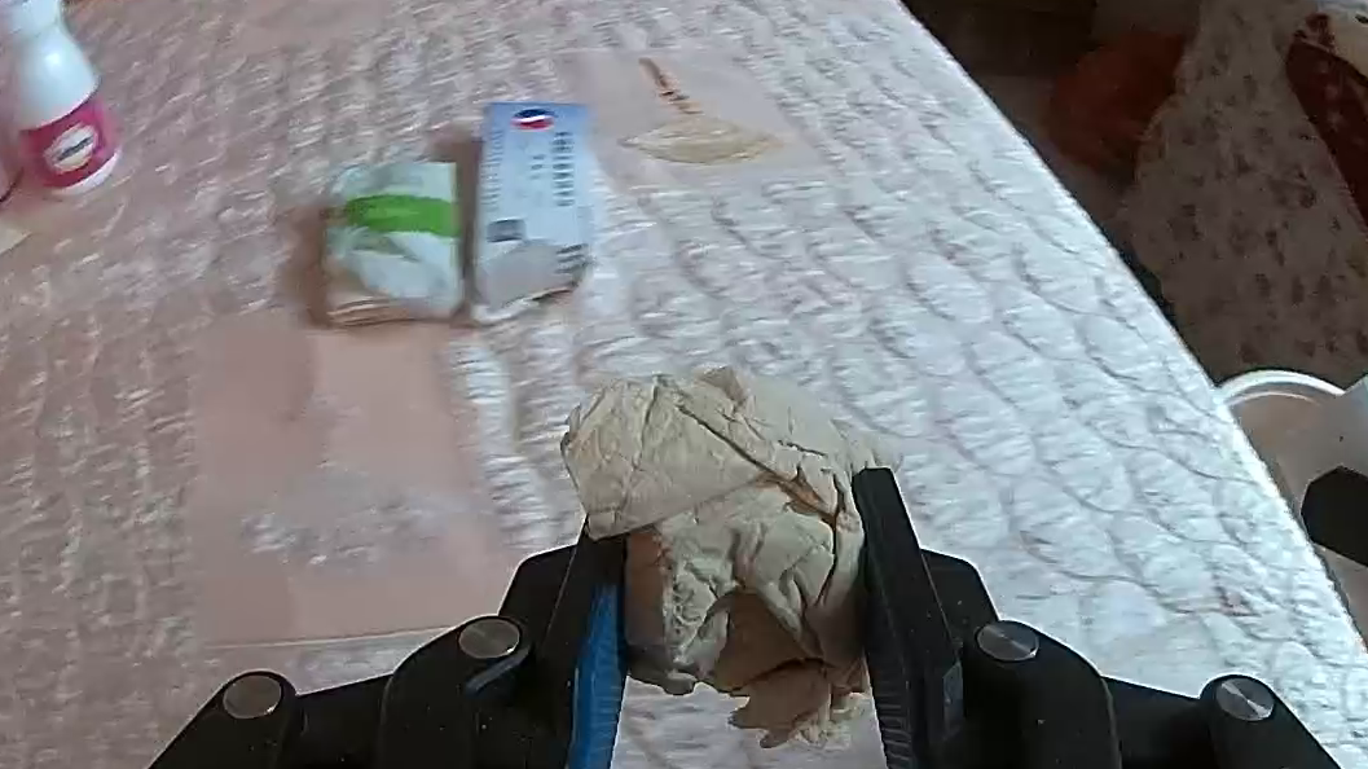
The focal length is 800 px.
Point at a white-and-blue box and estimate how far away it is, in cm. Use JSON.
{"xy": [535, 201], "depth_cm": 29.7}
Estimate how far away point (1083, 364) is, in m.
0.299
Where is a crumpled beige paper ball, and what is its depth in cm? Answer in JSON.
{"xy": [724, 513], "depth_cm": 9.9}
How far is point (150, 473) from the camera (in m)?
0.208
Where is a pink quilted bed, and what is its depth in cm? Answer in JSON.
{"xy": [108, 492], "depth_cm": 19.8}
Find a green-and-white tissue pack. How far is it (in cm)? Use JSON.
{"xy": [387, 240], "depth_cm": 26.8}
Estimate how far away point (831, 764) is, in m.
0.183
